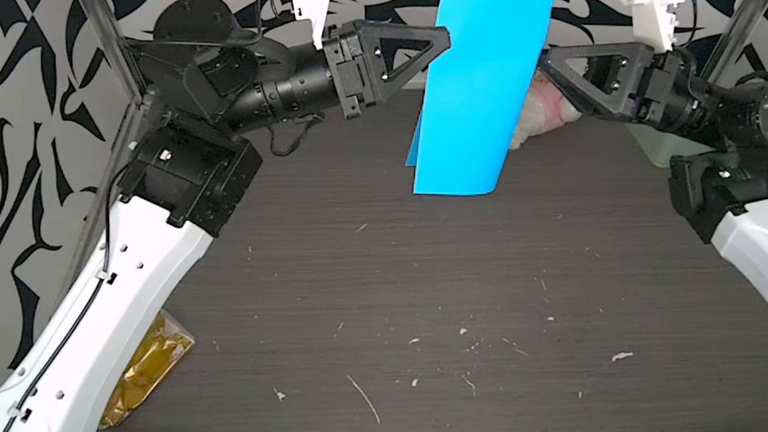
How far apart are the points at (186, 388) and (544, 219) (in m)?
0.615
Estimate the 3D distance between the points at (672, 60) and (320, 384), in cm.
64.2
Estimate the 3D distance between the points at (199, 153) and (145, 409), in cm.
55.8
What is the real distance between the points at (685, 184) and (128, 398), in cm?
76.0
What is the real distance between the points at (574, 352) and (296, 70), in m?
0.645
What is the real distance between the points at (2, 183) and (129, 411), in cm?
37.1
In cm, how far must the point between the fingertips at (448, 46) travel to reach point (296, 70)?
12.9
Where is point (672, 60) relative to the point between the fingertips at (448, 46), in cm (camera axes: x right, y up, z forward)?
18.9, -1.2, 0.0
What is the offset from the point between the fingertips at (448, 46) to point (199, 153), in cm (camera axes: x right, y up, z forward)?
-19.2, -9.0, -5.2
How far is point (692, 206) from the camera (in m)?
0.560
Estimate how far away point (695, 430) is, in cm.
81.9
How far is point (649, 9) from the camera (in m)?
0.538
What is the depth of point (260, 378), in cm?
87.2
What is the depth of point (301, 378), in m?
0.867
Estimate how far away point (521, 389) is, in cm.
85.9
